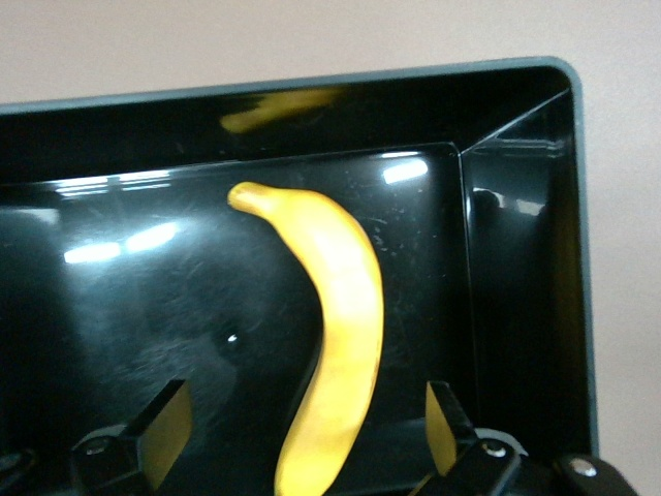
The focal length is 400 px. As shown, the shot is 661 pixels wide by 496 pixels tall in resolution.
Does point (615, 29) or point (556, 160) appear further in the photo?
point (615, 29)

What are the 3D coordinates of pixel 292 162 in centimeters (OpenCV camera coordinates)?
(-2.4, -5.3, 23.9)

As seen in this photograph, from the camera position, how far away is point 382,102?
167 mm

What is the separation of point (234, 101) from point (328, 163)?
96 mm

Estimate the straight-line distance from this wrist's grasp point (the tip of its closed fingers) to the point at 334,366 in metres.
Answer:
0.044

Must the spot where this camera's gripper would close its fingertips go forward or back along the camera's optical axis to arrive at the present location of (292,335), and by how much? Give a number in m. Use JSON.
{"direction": "forward", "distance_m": 0.082}

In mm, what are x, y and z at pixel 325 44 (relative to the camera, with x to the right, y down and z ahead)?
(-5, -124, 237)

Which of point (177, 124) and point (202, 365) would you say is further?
point (202, 365)

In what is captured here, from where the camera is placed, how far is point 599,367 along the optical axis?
0.259 metres

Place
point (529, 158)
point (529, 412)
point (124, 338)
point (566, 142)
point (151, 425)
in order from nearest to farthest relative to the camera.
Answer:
point (151, 425) → point (566, 142) → point (529, 158) → point (529, 412) → point (124, 338)

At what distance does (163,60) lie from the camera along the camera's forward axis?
0.234 meters

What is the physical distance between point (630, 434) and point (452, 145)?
22.4 cm

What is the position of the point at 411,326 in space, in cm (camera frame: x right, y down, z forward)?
(4.8, 4.6, 24.9)

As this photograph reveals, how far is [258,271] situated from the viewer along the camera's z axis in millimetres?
243

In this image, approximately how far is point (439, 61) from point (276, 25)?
0.328 ft

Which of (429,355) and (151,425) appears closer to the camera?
(151,425)

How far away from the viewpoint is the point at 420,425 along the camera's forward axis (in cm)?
25.3

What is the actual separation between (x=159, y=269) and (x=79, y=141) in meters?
0.088

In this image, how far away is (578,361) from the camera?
157 millimetres

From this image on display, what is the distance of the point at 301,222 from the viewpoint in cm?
21.0

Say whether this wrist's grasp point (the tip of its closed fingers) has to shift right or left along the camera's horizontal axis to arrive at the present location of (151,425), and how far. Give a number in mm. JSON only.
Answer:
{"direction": "left", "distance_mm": 44}

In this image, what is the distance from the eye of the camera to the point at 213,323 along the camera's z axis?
0.801ft

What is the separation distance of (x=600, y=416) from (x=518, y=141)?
0.200 meters

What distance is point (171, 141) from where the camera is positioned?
0.190 m

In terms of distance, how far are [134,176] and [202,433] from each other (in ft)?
0.535

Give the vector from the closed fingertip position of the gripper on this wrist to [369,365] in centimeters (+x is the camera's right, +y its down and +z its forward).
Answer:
(2.9, -0.4, 4.3)

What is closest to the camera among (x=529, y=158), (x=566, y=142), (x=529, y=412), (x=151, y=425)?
(x=151, y=425)
